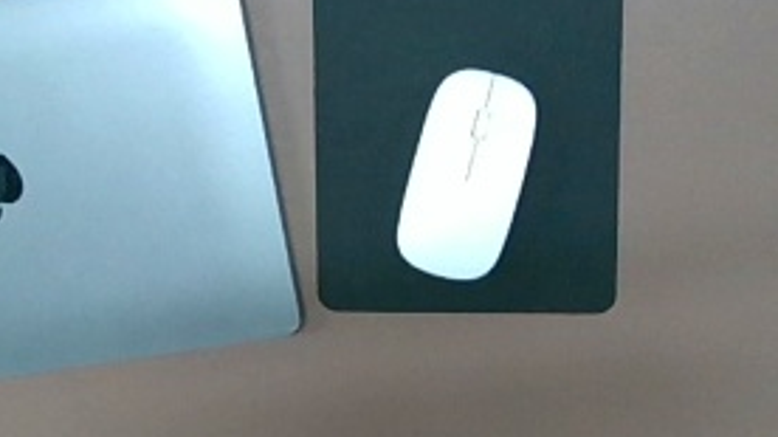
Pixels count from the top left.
**Question:** Which way should the camera pan to bring the laptop to the middle of the frame: right or left?
(1) left
(2) right
**Answer:** 1

**Question:** Suppose something hits the mouse on the side opposite the laptop. Does the mouse move right or left in the image?
(1) left
(2) right
**Answer:** 1

**Question:** If a camera held a short fixed distance away must tile images to capture a whole object, which of the laptop or the mouse would need more tiles?
(1) the laptop
(2) the mouse
**Answer:** 1

**Question:** Suppose you set the mouse and the laptop one over the other. Which one could be fully concealed beneath the other, the mouse or the laptop?
(1) the laptop
(2) the mouse
**Answer:** 2

